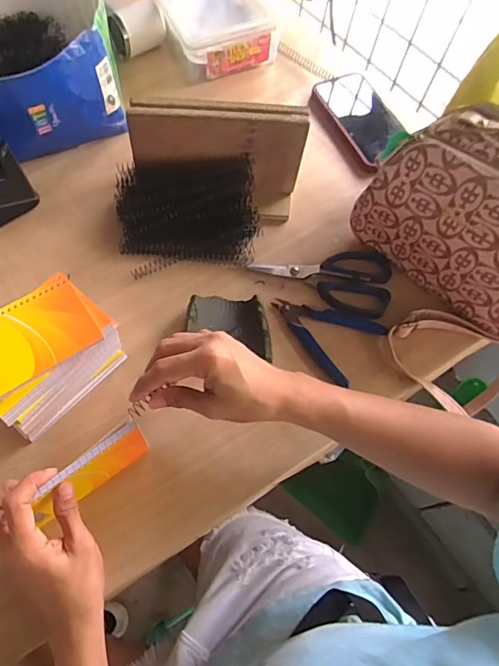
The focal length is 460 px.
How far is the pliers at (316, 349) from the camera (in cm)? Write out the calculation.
Opposite edges: (272, 303), (387, 333)
True size across the view ≈ 13.2 cm
Size in the image = √((387 − 272)² + (333 − 303)²) = 119 px
Distance from the camera = focal length × true size / size in the image = 460 × 13.2 / 119 = 51.0 cm
